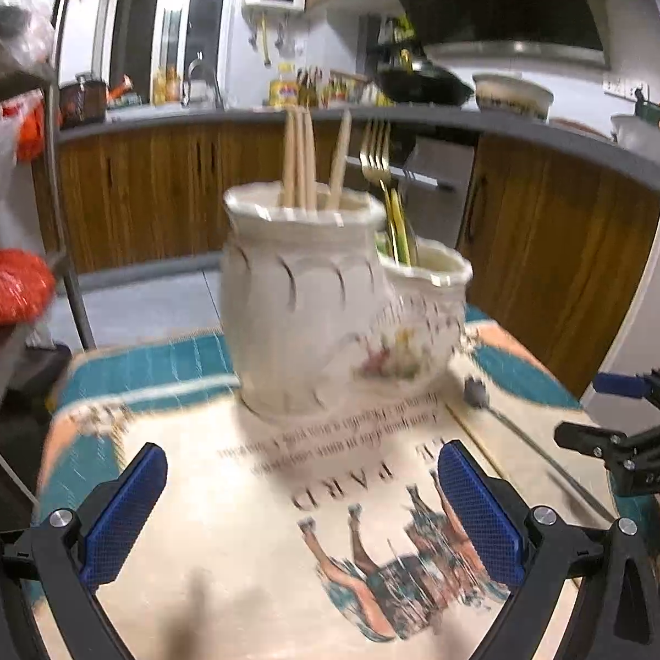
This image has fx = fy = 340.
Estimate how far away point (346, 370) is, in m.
0.186
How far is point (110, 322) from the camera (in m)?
1.210
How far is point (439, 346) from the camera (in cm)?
20.6
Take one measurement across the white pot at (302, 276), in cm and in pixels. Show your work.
Physical span ≈ 8.9 cm
Opposite edges: (221, 298), (386, 298)
Span in pixels = 386 − 221 = 165 px
